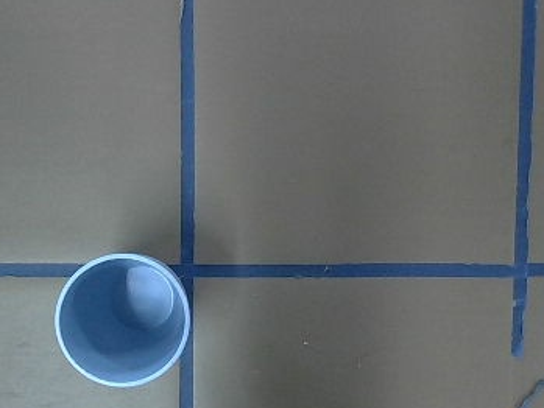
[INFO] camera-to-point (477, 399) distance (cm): 54
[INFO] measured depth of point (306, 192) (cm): 53
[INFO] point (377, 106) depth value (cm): 53
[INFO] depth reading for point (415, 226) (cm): 54
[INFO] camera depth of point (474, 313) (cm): 54
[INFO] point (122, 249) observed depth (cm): 52
